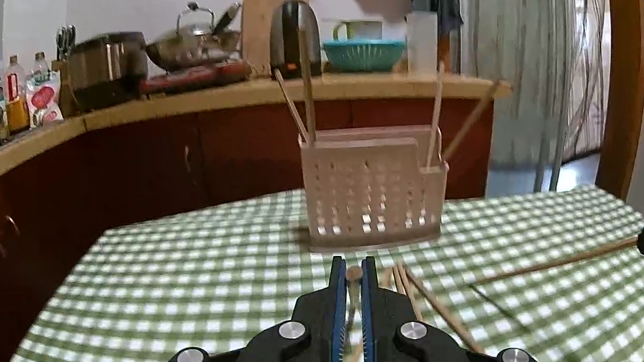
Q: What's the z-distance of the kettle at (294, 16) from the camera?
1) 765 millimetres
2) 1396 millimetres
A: 1
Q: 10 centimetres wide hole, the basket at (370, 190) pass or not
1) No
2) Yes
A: 1
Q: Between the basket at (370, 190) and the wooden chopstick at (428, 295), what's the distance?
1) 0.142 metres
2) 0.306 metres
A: 1
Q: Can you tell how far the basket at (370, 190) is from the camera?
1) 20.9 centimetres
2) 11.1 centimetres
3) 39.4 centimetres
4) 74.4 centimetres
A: 3
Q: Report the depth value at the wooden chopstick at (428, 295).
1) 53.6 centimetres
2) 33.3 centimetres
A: 2
